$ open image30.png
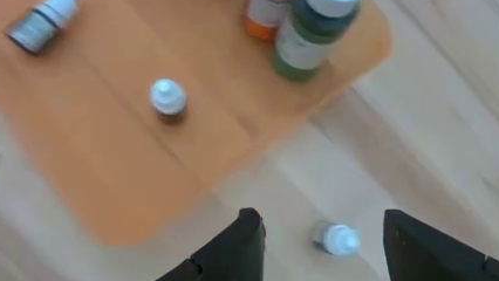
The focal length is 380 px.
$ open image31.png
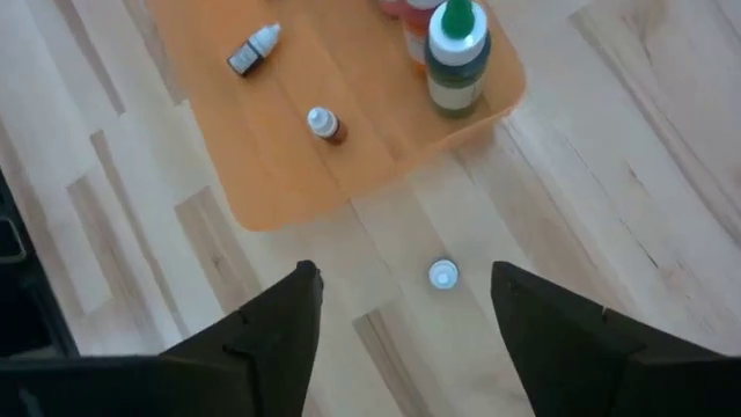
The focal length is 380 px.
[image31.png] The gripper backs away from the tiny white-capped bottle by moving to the right.
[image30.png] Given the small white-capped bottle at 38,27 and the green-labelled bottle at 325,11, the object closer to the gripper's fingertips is the green-labelled bottle.
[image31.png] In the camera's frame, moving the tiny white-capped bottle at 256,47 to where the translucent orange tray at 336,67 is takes 60 millimetres to the right, 13 millimetres down and 6 millimetres forward.
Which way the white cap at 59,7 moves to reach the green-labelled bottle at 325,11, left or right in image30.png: right.
